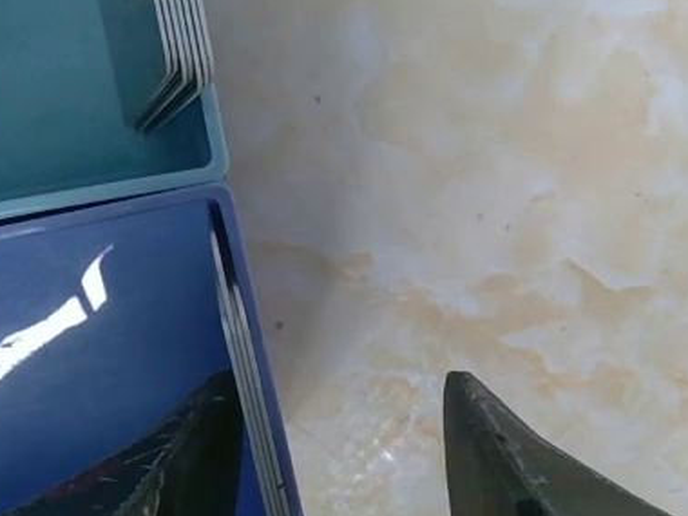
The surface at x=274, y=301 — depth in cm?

19.9 cm

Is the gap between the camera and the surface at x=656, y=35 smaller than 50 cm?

Yes

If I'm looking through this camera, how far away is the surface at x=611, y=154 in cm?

20.9 cm

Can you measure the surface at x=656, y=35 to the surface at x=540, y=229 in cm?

6.0 cm

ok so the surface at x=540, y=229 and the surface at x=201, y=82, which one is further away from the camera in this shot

The surface at x=540, y=229

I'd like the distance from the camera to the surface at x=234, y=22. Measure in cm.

19.0 cm

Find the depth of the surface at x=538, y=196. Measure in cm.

20.7 cm

